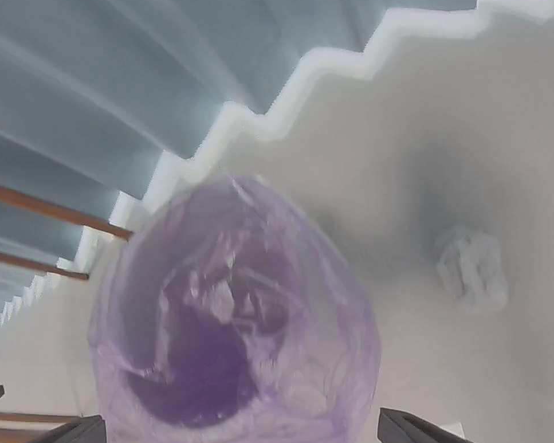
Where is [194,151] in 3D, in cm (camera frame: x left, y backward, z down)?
(18.7, -66.8, -16.5)

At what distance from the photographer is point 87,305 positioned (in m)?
0.746

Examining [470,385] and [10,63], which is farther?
[10,63]

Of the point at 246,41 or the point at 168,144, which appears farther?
the point at 168,144

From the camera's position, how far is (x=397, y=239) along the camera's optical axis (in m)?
0.408

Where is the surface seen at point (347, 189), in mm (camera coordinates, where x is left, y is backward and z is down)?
(-112, -474, -52)

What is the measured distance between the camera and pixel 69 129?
0.527 meters

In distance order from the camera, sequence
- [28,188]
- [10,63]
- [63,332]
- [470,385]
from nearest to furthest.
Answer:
1. [470,385]
2. [10,63]
3. [28,188]
4. [63,332]

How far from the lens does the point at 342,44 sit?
545mm

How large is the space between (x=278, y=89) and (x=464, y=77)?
35.2 centimetres

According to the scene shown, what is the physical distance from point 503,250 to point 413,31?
0.451 m

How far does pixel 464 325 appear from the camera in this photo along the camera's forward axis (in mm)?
327

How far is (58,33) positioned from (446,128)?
63.3 centimetres

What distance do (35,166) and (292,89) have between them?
1.950 ft

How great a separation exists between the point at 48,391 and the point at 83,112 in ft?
2.926

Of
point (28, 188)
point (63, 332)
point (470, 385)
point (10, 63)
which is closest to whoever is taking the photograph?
point (470, 385)

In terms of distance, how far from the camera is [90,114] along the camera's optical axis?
54.4 centimetres

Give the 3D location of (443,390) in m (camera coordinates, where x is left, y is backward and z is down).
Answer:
(-0.216, -0.308, 0.201)

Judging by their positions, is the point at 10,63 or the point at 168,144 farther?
the point at 168,144

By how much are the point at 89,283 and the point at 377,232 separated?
793 millimetres

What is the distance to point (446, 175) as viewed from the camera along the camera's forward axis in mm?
406

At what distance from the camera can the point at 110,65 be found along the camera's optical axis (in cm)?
46.3

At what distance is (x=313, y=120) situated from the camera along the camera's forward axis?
56.0 cm
